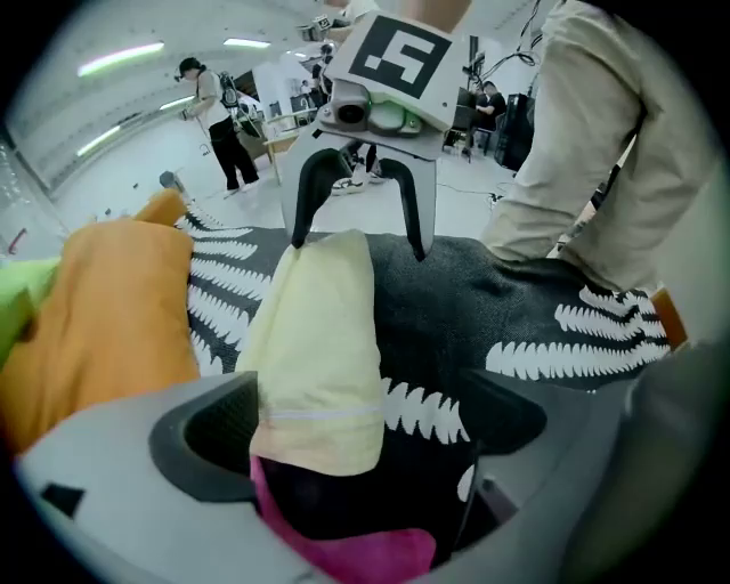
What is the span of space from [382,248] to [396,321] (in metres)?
0.158

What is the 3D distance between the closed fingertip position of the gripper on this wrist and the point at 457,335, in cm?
15.9

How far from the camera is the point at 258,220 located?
1.343 m

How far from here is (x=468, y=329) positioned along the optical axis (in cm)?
21.6

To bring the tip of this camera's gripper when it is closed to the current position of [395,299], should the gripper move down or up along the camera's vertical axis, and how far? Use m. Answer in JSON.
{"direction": "up", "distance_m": 0.039}

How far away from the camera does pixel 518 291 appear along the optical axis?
234 millimetres

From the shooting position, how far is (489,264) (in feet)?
0.912

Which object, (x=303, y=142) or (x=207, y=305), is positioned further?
(x=207, y=305)

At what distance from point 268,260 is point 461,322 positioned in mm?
358

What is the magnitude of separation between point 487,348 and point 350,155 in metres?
0.273

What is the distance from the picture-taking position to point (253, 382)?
6.5 cm

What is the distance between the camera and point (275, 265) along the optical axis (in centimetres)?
30.9

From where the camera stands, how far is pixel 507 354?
18.6 centimetres

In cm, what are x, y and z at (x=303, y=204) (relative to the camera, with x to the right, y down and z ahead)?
(-5.4, -7.8, 14.5)

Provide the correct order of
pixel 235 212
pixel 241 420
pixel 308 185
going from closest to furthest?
pixel 241 420, pixel 308 185, pixel 235 212

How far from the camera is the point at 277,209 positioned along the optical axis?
55.44 inches

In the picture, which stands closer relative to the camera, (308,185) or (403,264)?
(308,185)

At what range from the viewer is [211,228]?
18.10 inches

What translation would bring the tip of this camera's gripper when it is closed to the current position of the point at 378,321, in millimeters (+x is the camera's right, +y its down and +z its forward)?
(14, -10, 129)

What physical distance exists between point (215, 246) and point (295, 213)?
42.0cm

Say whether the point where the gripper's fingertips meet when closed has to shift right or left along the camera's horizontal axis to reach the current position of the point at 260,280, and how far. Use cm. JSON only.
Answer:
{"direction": "left", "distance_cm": 19.2}

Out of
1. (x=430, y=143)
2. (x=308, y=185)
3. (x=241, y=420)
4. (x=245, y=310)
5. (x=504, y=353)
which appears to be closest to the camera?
(x=241, y=420)

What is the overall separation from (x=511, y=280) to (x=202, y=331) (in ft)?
1.790

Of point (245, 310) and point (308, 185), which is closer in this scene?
point (308, 185)

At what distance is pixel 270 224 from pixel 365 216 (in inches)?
30.64

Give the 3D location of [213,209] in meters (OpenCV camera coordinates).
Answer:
(-1.932, -1.053, 1.722)

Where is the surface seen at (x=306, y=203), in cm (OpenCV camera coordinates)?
(-5.2, -8.1, 14.7)
